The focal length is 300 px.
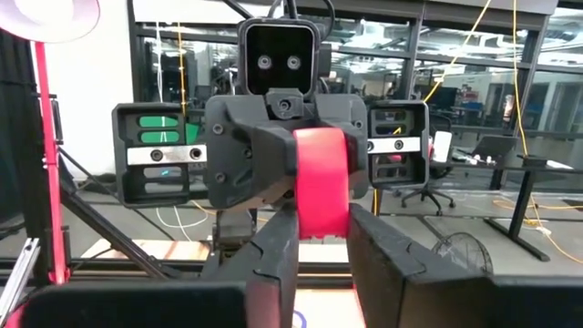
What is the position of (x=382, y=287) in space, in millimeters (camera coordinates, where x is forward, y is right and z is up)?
(70, 21, -30)

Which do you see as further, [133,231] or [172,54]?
[172,54]

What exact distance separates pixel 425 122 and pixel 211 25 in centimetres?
389.5

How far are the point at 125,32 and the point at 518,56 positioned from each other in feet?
16.22

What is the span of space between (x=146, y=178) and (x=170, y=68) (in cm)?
393.3

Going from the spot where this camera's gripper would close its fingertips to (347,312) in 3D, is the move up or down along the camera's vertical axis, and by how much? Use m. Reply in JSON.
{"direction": "down", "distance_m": 0.277}

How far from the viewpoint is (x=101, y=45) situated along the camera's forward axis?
10.728 ft

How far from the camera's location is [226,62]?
3.64m

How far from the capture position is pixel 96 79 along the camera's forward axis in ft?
10.76

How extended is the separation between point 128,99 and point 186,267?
3.49m

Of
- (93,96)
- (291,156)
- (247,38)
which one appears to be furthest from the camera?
(93,96)

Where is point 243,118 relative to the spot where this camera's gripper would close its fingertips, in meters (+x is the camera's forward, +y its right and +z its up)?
(0.034, -0.036, 0.041)

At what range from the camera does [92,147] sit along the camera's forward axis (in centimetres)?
334.6

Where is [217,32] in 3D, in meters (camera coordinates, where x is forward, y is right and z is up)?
(3.562, -0.966, 1.606)

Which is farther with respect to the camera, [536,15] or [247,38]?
[536,15]

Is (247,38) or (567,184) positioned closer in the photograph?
(247,38)

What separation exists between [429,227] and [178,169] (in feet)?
10.58

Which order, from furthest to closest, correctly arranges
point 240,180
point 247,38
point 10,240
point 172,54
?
point 172,54
point 10,240
point 247,38
point 240,180

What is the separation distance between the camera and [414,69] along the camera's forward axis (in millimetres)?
3741

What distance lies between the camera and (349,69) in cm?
382.9

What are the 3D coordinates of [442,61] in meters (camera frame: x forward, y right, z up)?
(3.784, 1.886, 1.331)

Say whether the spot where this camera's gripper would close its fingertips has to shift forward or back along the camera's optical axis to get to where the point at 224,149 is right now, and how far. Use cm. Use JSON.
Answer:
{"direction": "forward", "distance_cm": 4.1}

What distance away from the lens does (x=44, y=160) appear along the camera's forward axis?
0.50m

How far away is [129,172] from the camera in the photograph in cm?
15.9

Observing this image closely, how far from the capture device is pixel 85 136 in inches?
129.50

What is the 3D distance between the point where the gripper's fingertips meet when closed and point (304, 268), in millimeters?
622

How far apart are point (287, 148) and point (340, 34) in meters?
3.96
